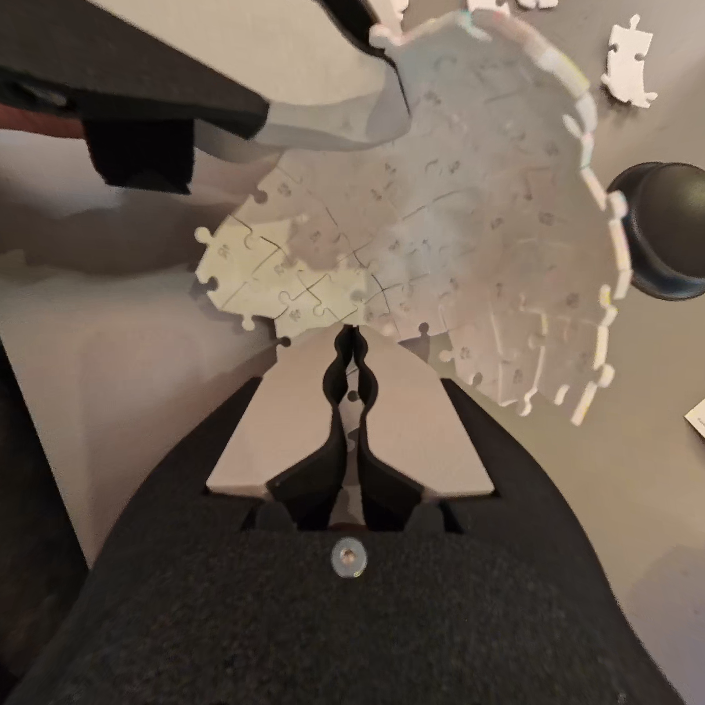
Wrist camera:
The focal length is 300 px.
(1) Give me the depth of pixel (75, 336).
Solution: 140 millimetres.
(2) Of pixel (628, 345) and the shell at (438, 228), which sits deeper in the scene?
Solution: Pixel (628, 345).
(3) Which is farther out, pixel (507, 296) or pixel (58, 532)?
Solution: Pixel (58, 532).
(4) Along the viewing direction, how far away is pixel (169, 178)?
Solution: 79 millimetres.
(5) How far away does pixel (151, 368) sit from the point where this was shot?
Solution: 143 millimetres.
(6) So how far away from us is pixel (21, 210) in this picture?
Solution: 143 millimetres.
